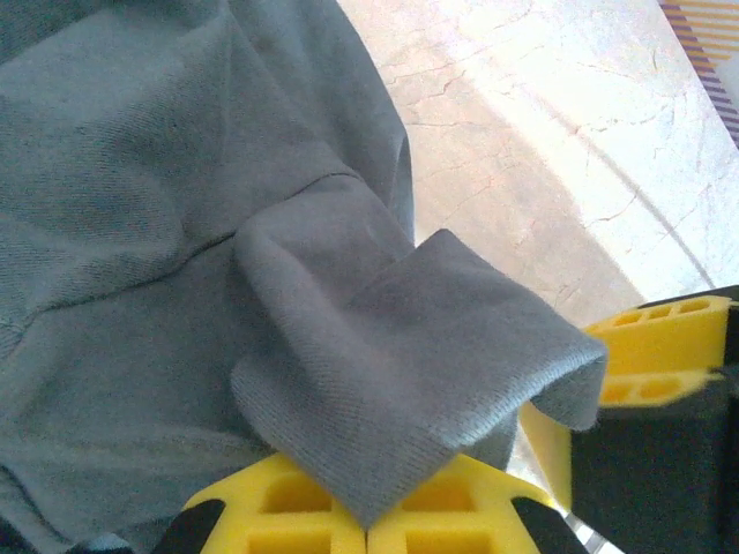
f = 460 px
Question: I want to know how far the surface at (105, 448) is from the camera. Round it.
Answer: Roughly 0.11 m

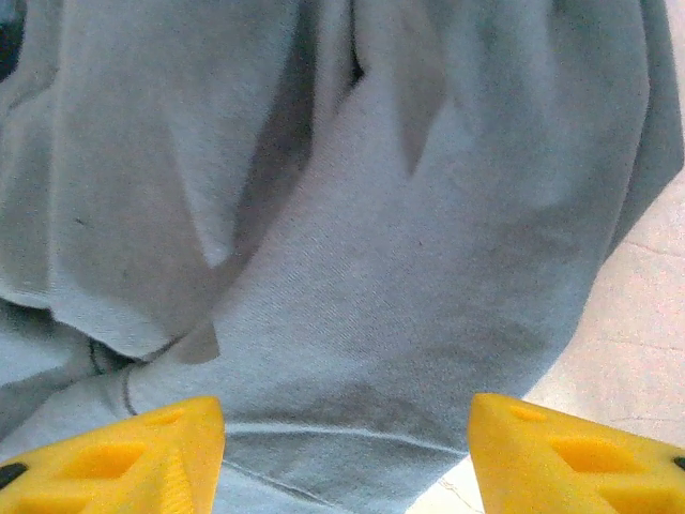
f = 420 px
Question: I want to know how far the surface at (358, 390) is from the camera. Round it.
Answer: Roughly 0.13 m

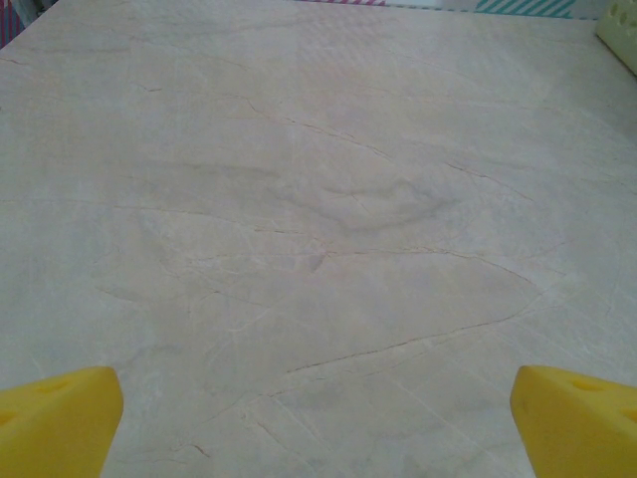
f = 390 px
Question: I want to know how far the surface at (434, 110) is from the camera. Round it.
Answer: Roughly 0.26 m

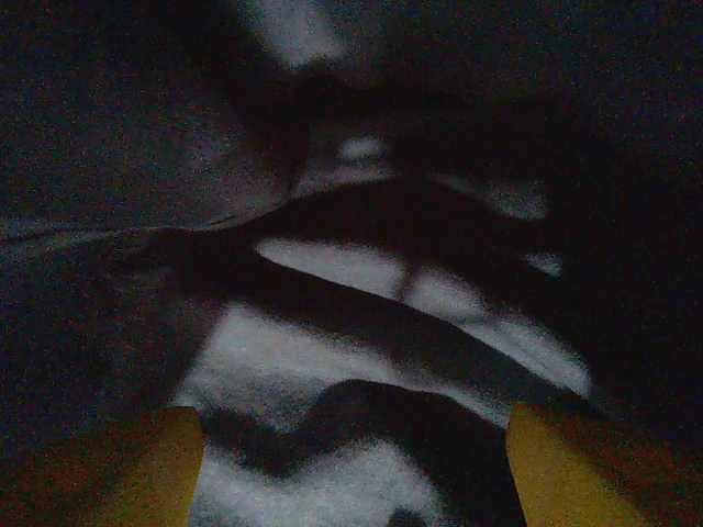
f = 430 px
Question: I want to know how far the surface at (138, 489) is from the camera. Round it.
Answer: Roughly 0.07 m

